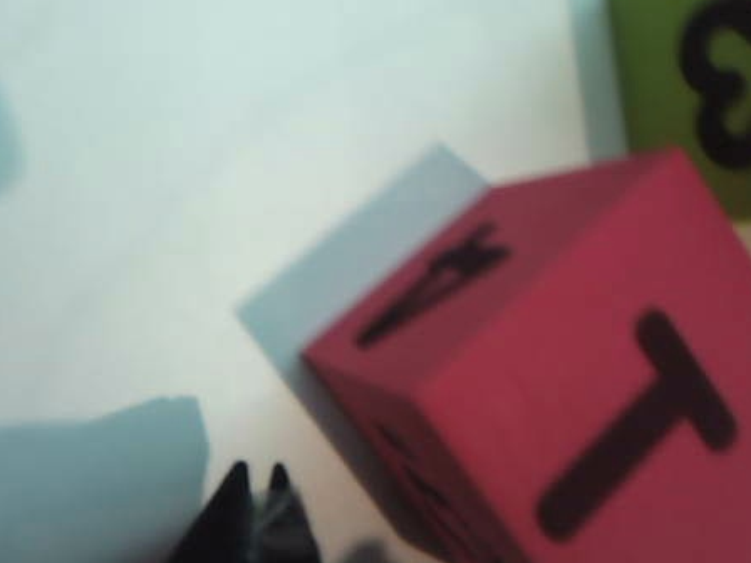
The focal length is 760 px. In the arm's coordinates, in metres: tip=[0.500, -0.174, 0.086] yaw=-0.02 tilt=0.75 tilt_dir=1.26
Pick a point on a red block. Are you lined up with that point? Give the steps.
Red block: pixel (579, 379)
Going straight down, the gripper lands at: (221, 455)
Offset right in the picture ≈ 0.037 m
Offset up in the picture ≈ 0.015 m
Picture right, in the arm's axes = (cos(yaw), sin(yaw)) = (cos(-0.02), sin(-0.02)) = (1.000, -0.020)
Picture up, in the arm's axes = (-sin(yaw), cos(yaw)) = (0.020, 1.000)
Move = offset right × picture right + offset up × picture up = 0.037 × (1.000, -0.020) + 0.015 × (0.020, 1.000) = (0.037, 0.014) m
New position = tip + move = (0.500, -0.174) + (0.037, 0.014) = (0.537, -0.160) m
Distance to move = √(0.037² + 0.014²) = 0.040 m
Lined up (within 0.02 m)? 0.040 ≥ 0.02, so no
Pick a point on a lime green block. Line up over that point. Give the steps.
Lime green block: pixel (731, 29)
Going straight down, the gripper lands at: (221, 455)
Offset right in the picture ≈ 0.080 m
Offset up in the picture ≈ 0.074 m
Picture right, in the arm's axes = (cos(yaw), sin(yaw)) = (cos(-0.02), sin(-0.02)) = (1.000, -0.020)
Picture up, in the arm's axes = (-sin(yaw), cos(yaw)) = (0.020, 1.000)
Move = offset right × picture right + offset up × picture up = 0.080 × (1.000, -0.020) + 0.074 × (0.020, 1.000) = (0.081, 0.072) m
New position = tip + move = (0.500, -0.174) + (0.081, 0.072) = (0.581, -0.102) m
Distance to move = √(0.081² + 0.072²) = 0.108 m
Lined up to begin with (within 0.02 m)? 0.108 ≥ 0.02, so no
